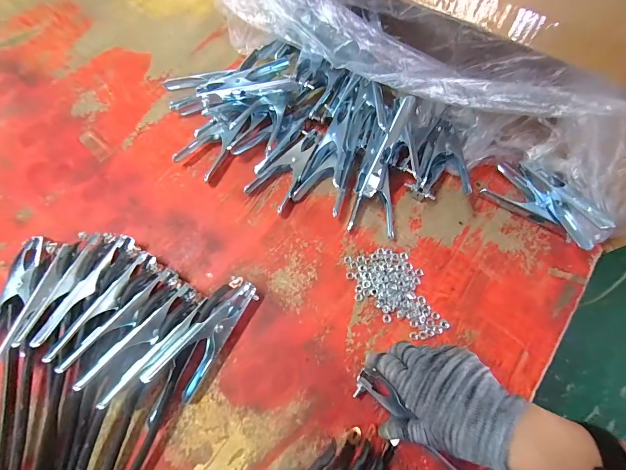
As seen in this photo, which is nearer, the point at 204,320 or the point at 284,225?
the point at 204,320

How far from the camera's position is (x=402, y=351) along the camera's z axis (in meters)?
0.339

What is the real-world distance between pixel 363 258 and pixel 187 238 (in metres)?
0.234

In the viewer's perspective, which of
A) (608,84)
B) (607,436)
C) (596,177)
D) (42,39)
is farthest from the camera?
(42,39)

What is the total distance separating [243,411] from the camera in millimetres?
375

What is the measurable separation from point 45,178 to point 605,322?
196.7cm

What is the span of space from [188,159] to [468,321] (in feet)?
1.428

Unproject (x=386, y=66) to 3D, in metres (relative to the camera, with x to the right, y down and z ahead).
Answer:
(0.098, -0.225, 0.428)

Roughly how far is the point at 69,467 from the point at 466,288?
46.9 cm

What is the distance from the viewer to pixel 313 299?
412 mm

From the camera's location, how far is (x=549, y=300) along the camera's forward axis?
16.41 inches

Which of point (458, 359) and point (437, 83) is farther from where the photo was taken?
point (437, 83)

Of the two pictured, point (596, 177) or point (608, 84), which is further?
point (596, 177)

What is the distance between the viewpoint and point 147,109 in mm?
519

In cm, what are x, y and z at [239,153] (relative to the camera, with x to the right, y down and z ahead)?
(-10.7, -12.0, 48.4)

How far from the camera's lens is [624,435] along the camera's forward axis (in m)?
1.180

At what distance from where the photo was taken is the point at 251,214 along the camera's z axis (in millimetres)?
452

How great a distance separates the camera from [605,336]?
141.4cm

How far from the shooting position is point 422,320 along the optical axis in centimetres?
39.8

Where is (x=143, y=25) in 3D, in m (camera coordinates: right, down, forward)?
(-0.304, -0.380, 0.593)

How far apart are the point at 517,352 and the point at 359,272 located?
208mm

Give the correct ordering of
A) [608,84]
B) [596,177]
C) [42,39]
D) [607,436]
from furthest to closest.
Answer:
[42,39], [596,177], [608,84], [607,436]

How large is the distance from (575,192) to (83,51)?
779 millimetres
